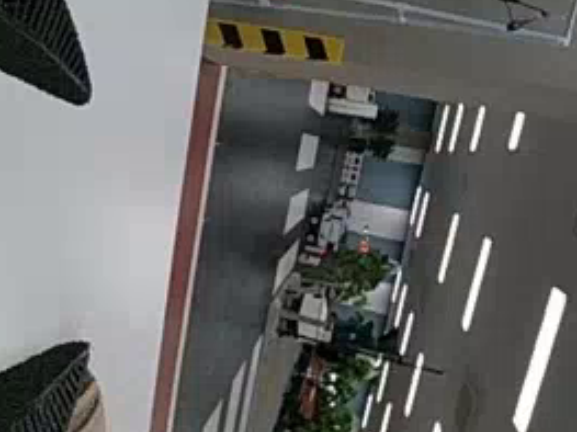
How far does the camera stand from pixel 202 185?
3.17 meters

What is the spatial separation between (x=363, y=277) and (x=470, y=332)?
3331mm

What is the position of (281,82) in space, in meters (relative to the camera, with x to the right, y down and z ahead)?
(-0.070, -1.355, 4.824)

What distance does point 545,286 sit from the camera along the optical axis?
13.607 ft

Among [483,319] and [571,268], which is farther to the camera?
[483,319]

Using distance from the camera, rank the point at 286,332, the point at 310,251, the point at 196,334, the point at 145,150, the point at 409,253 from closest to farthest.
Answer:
1. the point at 145,150
2. the point at 196,334
3. the point at 286,332
4. the point at 310,251
5. the point at 409,253

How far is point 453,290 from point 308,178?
293.8cm

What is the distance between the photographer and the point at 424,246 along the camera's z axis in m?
11.01

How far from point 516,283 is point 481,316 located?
41.90 inches

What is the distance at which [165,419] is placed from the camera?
3330mm

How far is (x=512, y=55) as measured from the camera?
6.037 ft

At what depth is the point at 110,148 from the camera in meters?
0.38

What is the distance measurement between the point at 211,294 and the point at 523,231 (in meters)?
3.35

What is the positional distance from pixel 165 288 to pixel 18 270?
0.24 m

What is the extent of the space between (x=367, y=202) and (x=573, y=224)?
10.41m

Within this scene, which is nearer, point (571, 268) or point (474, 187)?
point (571, 268)

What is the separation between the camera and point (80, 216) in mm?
355

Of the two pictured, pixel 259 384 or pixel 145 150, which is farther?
pixel 259 384

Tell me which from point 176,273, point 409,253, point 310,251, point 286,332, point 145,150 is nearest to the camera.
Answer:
point 145,150

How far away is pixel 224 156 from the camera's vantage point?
3.52m

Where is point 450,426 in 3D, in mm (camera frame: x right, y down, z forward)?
(2050, 2667, 5986)

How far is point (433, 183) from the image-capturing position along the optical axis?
11.90 m

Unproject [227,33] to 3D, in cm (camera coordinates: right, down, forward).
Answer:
(-26.6, -78.6, 205.0)
